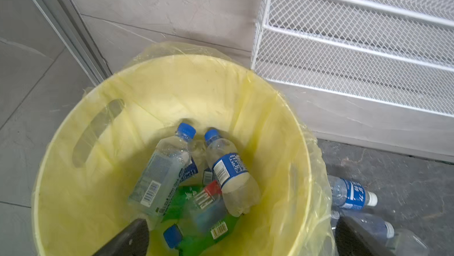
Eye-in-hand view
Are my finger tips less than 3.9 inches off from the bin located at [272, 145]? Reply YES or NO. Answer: NO
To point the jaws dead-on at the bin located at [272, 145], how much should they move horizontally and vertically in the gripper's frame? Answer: right 1.9 inches, down 3.1 inches
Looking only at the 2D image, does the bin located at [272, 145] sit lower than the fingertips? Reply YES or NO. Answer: NO
